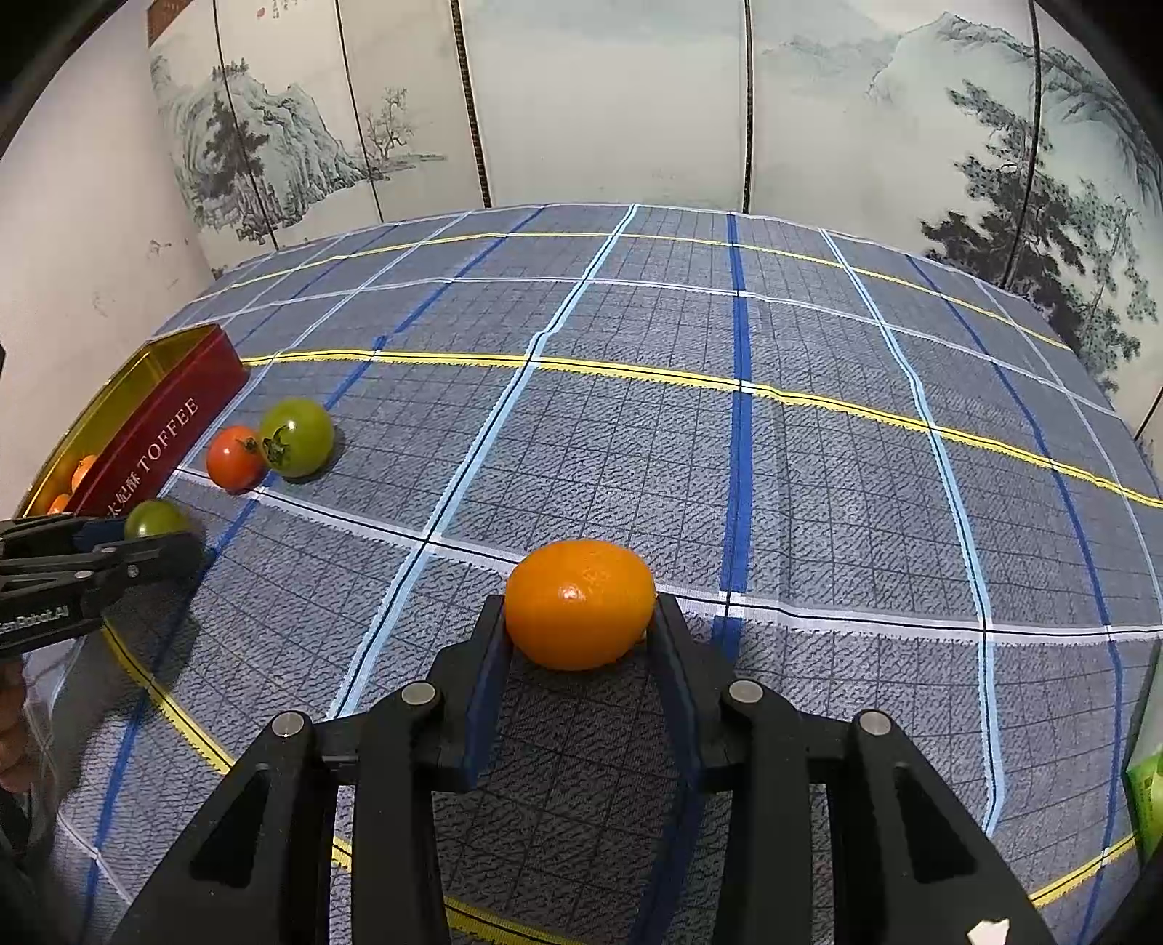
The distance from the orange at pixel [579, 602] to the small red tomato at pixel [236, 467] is eighteen centimetres.
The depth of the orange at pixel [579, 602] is ten centimetres.
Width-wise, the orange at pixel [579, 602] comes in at four centimetres.
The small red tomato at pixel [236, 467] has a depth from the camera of seventeen centimetres.
